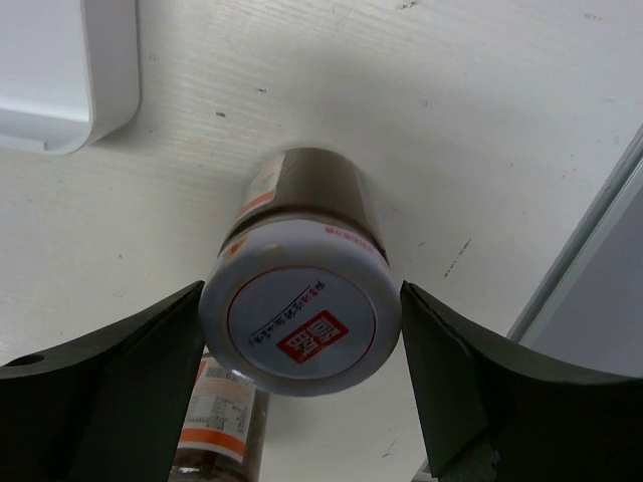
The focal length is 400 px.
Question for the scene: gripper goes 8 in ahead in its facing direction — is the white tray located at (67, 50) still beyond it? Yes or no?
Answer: No
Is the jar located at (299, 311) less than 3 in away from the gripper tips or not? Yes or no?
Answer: Yes
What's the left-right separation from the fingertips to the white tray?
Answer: Left 3.9 in
